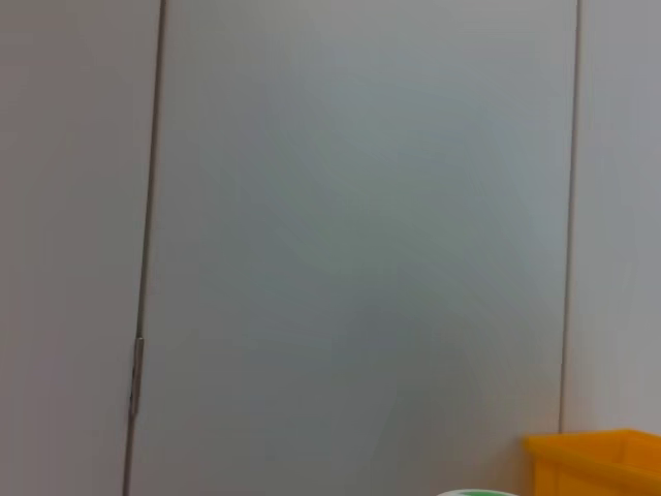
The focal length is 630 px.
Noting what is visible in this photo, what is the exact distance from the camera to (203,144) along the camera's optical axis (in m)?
0.40

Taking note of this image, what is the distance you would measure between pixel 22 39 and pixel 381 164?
247 millimetres

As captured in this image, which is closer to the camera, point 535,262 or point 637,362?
point 535,262

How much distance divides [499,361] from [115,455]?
321 millimetres

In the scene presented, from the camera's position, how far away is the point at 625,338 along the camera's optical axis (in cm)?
67.0

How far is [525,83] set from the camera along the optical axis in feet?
1.82

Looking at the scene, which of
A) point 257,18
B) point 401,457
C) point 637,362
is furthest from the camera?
point 637,362

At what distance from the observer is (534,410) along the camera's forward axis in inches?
22.33

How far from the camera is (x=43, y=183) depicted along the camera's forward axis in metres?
0.36

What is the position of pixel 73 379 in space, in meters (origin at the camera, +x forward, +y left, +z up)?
(0.366, 0.144, -0.074)

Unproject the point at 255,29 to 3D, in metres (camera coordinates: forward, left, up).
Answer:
(0.415, 0.044, 0.145)

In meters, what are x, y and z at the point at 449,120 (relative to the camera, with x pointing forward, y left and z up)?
(0.503, -0.101, 0.104)

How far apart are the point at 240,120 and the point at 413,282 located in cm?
18.4

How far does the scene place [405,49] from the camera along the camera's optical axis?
0.47m

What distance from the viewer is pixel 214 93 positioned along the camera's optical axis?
403 mm

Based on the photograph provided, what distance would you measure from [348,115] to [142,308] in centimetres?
19.7

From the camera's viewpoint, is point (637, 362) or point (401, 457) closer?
point (401, 457)

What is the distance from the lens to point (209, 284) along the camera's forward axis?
0.41m

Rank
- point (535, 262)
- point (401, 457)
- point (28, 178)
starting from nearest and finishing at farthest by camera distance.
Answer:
point (28, 178) < point (401, 457) < point (535, 262)

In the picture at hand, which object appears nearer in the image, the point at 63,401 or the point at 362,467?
the point at 63,401

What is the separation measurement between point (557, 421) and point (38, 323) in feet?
1.50

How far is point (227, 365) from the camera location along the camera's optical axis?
0.41 m

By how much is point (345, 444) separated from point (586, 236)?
32.9 cm
